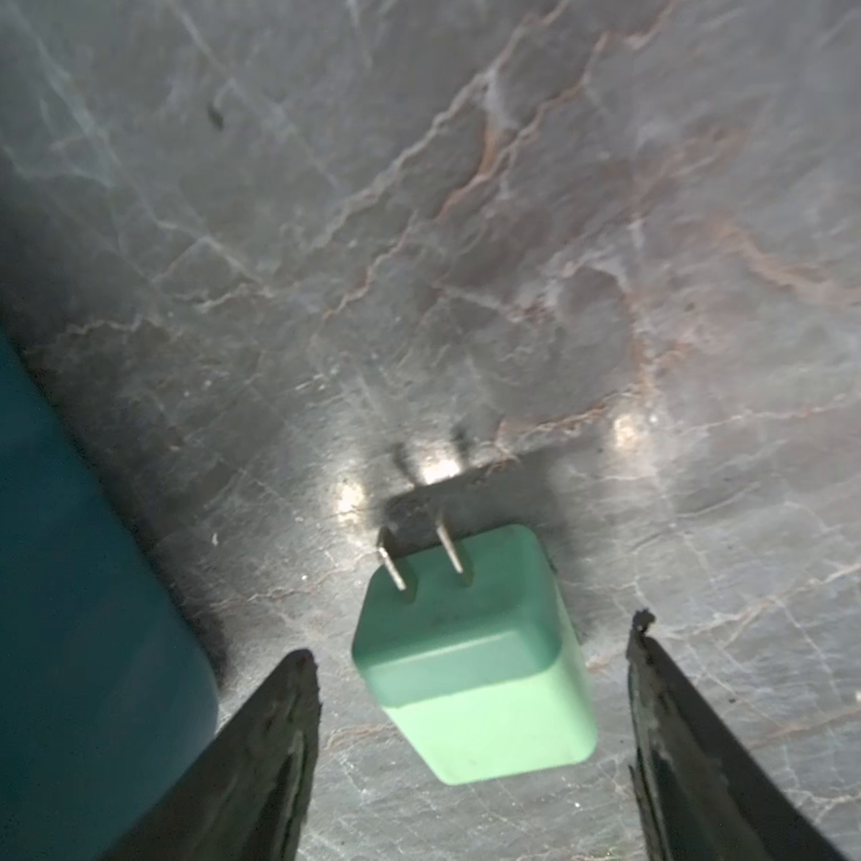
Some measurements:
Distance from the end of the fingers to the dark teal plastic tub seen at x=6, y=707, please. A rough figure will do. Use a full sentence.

The distance from the fingertips to the dark teal plastic tub is 8 cm.

